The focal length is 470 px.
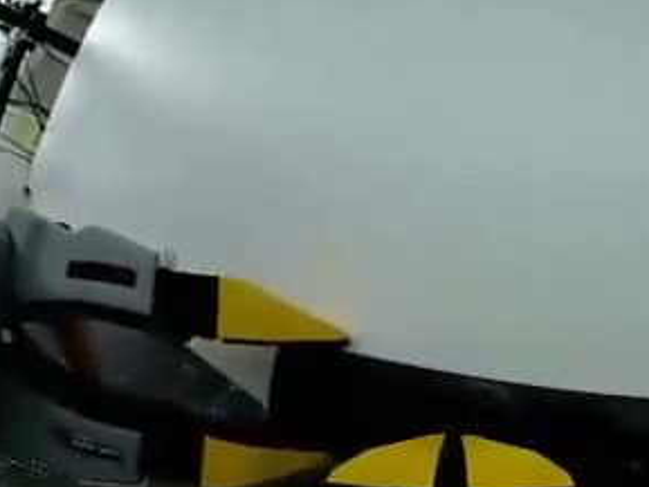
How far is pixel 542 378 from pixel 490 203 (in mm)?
60

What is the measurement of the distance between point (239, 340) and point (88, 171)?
1.247 feet

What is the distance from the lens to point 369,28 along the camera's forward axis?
211mm

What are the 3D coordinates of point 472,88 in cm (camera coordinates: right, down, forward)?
(5.4, -5.8, 16.4)

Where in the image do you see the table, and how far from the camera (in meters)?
(623,34), 0.127 meters

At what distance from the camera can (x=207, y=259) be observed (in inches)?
9.94

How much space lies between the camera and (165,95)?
351 mm

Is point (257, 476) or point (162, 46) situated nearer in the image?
point (257, 476)

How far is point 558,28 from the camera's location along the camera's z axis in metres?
0.14

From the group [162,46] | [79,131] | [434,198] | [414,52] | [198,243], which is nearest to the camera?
[434,198]

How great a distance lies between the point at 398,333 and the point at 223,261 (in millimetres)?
112

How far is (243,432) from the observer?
149 millimetres

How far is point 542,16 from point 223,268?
0.617 feet

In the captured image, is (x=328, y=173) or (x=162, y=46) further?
(x=162, y=46)

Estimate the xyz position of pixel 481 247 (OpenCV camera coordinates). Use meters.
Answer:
(0.051, 0.002, 0.149)

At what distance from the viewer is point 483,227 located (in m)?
0.15

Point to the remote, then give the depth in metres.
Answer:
[623, 443], 0.095 metres

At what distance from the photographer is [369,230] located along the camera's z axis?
0.18 meters

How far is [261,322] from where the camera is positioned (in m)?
0.15
